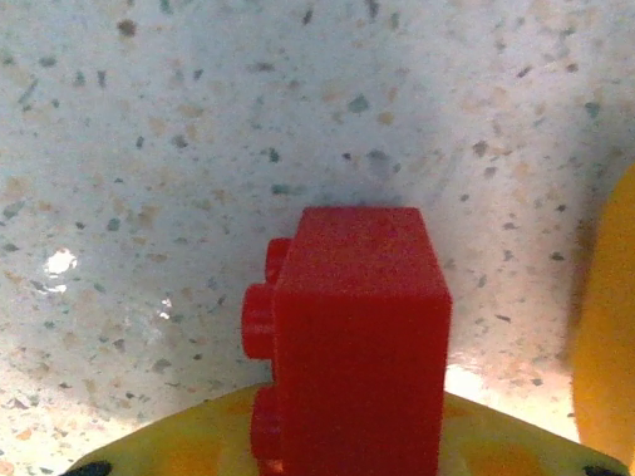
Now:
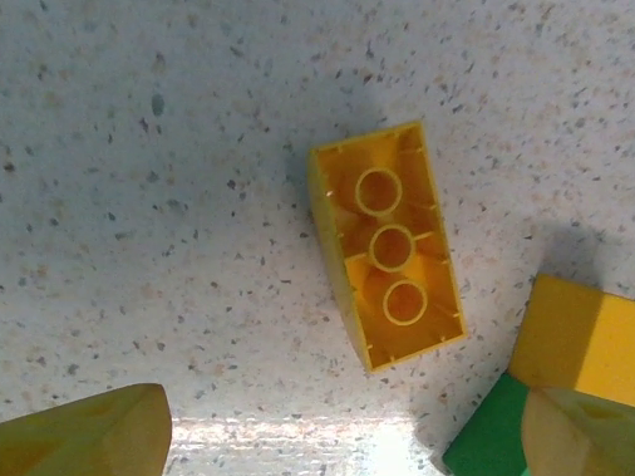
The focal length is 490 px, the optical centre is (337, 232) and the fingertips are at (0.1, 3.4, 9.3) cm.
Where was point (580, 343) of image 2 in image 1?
out of view
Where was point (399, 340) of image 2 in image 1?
out of view
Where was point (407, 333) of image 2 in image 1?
out of view
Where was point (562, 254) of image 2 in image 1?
out of view
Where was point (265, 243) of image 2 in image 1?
[497, 253]
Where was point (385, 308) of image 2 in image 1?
out of view
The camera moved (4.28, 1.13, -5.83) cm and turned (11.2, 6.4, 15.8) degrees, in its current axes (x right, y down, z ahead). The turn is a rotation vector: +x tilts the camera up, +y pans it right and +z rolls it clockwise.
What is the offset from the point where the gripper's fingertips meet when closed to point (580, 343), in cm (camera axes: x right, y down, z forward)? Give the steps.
Match in image 1: out of view, so can't triangulate
Depth by eye ≈ 14.8 cm
Right of the camera = (x - centre x) * depth / focal length = (580 - 337) * 14.8 / 490 = 7.3 cm
Down from the camera = (y - centre y) * depth / focal length = (343 - 232) * 14.8 / 490 = 3.4 cm
Offset = (right, down, depth) - fingertips = (7.3, 3.4, 14.8) - (0.1, 3.4, 9.3) = (7.2, 0.0, 5.5) cm
Between the fingers? no
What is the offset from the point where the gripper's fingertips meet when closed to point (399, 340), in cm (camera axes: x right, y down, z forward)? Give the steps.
Match in image 1: out of view, so can't triangulate
Depth by eye ≈ 14.2 cm
Right of the camera = (x - centre x) * depth / focal length = (399 - 337) * 14.2 / 490 = 1.8 cm
Down from the camera = (y - centre y) * depth / focal length = (340 - 232) * 14.2 / 490 = 3.1 cm
Offset = (right, down, depth) - fingertips = (1.8, 3.1, 14.2) - (0.1, 3.4, 9.3) = (1.7, -0.3, 4.9) cm
Between the fingers? no
